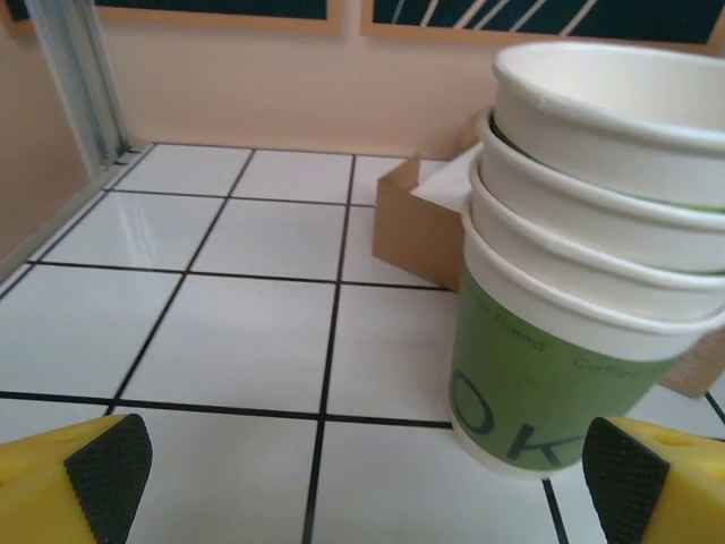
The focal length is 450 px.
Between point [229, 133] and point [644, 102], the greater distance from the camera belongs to point [229, 133].
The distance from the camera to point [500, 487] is 19 cm.
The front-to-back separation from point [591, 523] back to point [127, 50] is 25 cm.
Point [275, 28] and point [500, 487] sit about 42 cm from each other.
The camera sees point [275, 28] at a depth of 42 cm.
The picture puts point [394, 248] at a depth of 30 cm.
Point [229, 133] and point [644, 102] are 42 cm apart.
